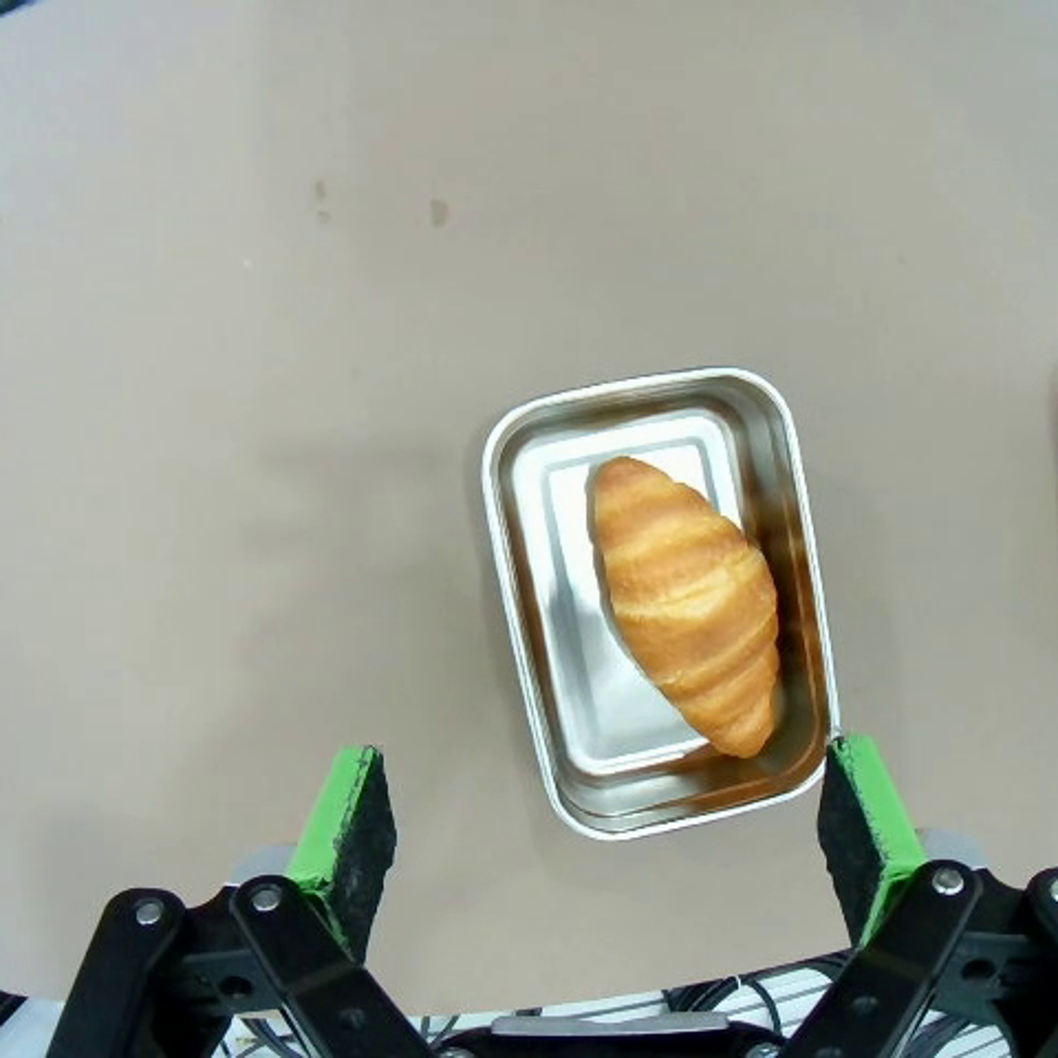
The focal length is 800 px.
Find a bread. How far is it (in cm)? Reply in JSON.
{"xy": [691, 585], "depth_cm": 32.1}
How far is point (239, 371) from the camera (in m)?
0.346
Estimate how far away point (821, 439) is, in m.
0.371
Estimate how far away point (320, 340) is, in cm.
34.8
